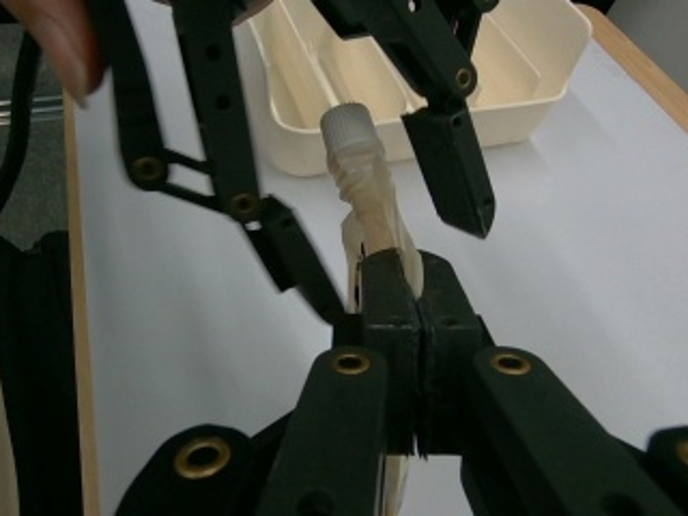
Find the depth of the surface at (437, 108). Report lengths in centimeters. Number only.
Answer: 13.1
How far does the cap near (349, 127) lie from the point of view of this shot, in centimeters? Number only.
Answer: 12.0
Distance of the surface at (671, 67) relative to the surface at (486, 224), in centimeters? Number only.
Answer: 158.2
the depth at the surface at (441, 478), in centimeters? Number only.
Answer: 21.9
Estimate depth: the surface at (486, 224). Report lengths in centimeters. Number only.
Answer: 14.2
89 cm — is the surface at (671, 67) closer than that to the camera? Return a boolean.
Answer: false
